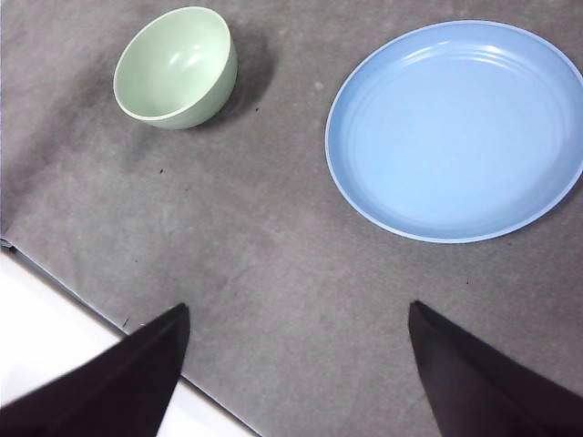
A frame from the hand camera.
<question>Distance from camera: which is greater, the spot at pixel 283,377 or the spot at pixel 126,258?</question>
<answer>The spot at pixel 126,258.</answer>
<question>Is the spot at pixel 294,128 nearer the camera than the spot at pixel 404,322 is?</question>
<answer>Nope.</answer>
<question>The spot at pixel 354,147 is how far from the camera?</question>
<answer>0.372 meters.</answer>
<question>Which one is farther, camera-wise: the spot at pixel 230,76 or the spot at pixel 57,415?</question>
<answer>The spot at pixel 230,76.</answer>
